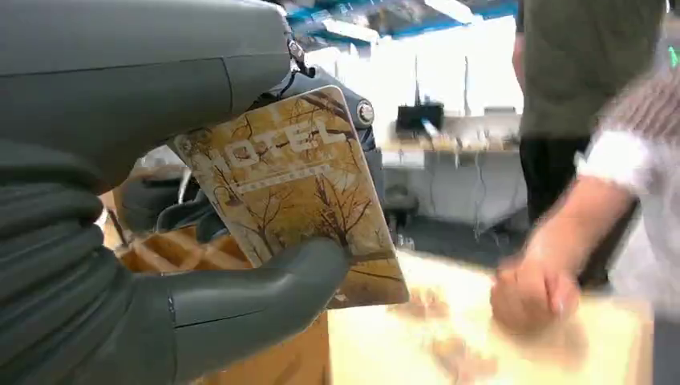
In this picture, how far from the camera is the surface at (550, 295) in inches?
14.3 inches.
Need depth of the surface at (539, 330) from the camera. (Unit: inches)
16.2 inches.
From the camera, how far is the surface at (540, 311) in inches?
14.7 inches.
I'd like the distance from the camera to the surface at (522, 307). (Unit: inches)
15.3 inches.
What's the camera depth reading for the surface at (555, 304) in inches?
14.0 inches.
